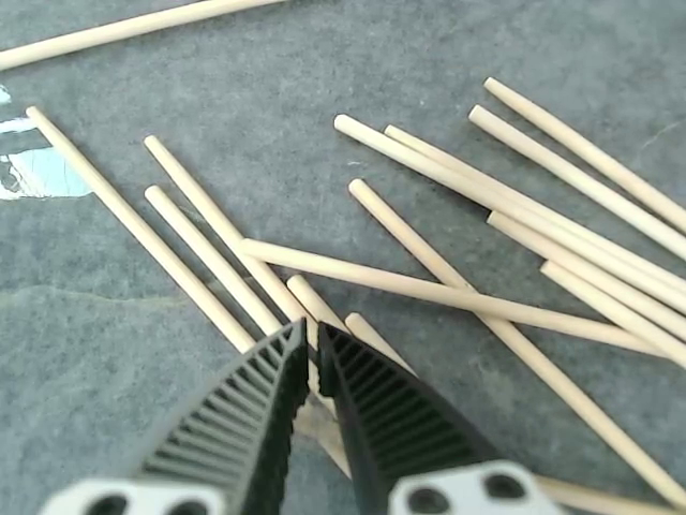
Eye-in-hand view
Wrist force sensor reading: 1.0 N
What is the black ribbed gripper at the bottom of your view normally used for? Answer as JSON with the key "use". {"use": "grasping and holding objects"}
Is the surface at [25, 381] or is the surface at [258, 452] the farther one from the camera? the surface at [25, 381]
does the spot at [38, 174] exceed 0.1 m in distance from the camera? yes
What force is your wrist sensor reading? It reads 1.0 N.
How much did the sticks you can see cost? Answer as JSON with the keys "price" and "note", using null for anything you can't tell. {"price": null, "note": "The price can't be told from the photo."}
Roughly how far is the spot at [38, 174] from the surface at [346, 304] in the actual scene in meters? ~0.112 m
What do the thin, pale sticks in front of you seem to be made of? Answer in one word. Wood
